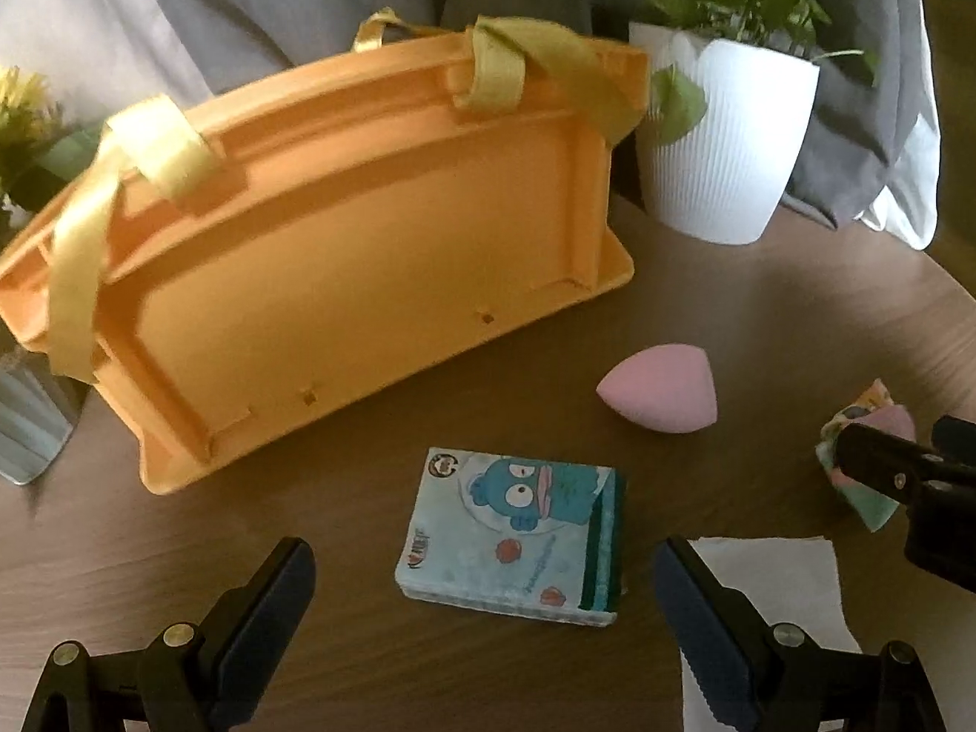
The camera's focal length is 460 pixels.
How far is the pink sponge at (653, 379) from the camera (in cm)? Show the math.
True span ≈ 3.5 cm
Endpoints: (647, 349), (664, 432)
Span in pixels = sqrt((664 - 647)^2 + (432 - 349)^2) = 85 px
Distance = focal length * true span / span in pixels = 460 * 3.5 / 85 = 18.9 cm
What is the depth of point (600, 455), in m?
0.18
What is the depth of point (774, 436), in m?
0.18
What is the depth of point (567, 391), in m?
0.21
